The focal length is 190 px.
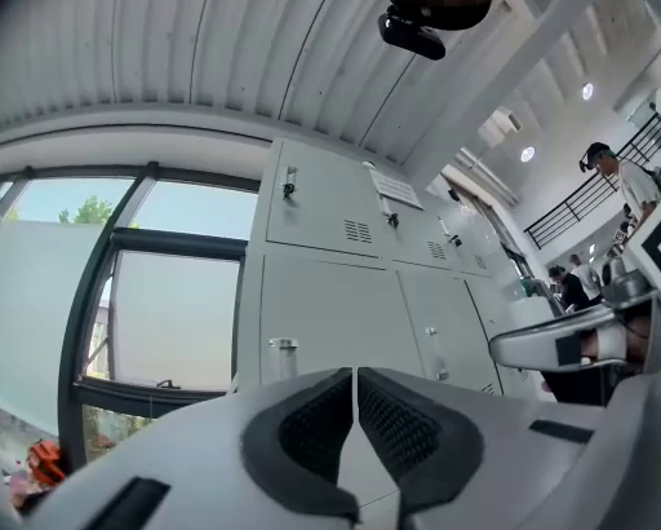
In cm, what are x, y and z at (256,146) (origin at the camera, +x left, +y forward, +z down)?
(53.5, 124.7, -83.0)

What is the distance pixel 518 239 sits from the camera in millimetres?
3691

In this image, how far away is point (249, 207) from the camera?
1.389 meters

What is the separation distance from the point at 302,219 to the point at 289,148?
0.313 metres

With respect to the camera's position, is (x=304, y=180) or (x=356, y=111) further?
(x=356, y=111)

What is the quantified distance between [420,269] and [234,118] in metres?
1.564

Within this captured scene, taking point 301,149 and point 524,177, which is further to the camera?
point 524,177

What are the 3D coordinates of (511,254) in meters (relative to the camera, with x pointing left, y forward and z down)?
(-3.893, 3.189, -0.290)

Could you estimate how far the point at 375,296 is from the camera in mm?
373

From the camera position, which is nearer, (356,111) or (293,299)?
(293,299)

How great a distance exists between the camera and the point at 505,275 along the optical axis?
722mm

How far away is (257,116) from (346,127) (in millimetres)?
707

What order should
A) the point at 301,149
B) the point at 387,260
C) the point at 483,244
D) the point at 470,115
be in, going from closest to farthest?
the point at 387,260 < the point at 301,149 < the point at 483,244 < the point at 470,115

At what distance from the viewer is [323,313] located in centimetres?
31.8

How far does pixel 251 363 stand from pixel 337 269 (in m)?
0.223

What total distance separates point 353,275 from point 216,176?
1.539 m

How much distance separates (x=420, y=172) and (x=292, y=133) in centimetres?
111.8

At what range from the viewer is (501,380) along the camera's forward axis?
362mm

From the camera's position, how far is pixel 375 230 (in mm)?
488

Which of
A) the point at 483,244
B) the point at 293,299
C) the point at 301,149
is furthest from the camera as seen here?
the point at 483,244

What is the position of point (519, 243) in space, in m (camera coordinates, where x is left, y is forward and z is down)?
(-4.778, 3.648, -0.616)

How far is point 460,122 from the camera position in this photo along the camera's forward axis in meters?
1.127

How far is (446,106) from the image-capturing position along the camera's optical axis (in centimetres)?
120.8
